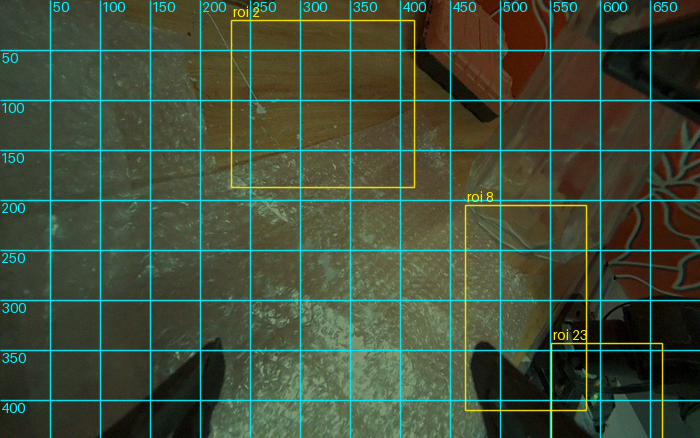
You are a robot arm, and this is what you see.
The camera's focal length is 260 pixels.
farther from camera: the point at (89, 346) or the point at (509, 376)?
the point at (89, 346)
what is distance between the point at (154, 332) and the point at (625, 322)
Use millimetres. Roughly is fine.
484 mm
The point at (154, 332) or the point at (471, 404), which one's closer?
the point at (154, 332)
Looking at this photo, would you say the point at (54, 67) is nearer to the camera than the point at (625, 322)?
yes
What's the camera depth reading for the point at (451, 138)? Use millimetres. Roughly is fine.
396 mm
